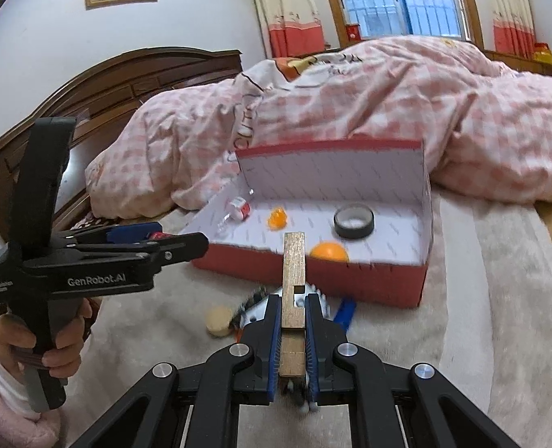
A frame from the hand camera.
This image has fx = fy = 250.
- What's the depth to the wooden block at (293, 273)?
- The wooden block at (293, 273) sits about 13.1 cm away.
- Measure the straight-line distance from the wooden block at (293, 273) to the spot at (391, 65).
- Roughly 33.5 cm in a straight line.
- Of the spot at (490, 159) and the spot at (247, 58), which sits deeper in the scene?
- The spot at (247, 58), by depth.
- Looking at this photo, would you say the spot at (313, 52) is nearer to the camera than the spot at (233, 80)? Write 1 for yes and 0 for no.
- 0
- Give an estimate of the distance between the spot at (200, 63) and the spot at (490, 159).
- Just about 183.5 cm.
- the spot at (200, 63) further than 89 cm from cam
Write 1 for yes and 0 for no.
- 1
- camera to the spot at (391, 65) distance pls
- 27.9 cm from the camera.
